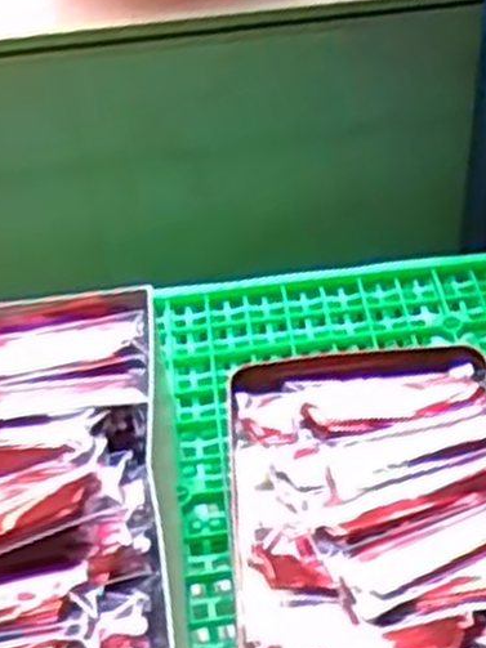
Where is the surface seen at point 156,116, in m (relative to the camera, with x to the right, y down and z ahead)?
(-0.101, -0.246, 1.218)

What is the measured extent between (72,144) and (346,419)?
646 millimetres

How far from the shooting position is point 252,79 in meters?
1.20

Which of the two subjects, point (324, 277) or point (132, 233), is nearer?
point (324, 277)

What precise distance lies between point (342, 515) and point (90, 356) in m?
0.22

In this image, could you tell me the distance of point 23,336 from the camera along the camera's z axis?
2.496 feet

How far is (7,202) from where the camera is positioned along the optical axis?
4.299ft

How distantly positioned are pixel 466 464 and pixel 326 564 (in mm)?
118

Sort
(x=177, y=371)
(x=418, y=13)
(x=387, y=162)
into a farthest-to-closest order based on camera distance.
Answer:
(x=387, y=162), (x=418, y=13), (x=177, y=371)

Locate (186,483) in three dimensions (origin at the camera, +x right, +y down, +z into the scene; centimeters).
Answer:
(-4.2, 12.1, 78.3)

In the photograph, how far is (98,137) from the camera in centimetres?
123.7

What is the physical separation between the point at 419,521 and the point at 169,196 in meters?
0.79

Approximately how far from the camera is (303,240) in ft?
4.88

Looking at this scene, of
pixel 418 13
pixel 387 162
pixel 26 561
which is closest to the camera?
pixel 26 561

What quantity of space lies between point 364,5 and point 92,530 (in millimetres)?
717

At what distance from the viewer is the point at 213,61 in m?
1.15

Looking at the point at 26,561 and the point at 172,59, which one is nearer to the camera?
the point at 26,561

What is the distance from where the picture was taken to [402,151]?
1.38 meters

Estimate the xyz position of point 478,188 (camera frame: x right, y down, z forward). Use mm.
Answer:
(306, -176, 1307)

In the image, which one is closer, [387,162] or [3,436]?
[3,436]

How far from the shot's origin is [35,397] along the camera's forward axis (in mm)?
703

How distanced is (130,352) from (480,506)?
26.4cm

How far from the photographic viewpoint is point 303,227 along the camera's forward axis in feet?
4.82
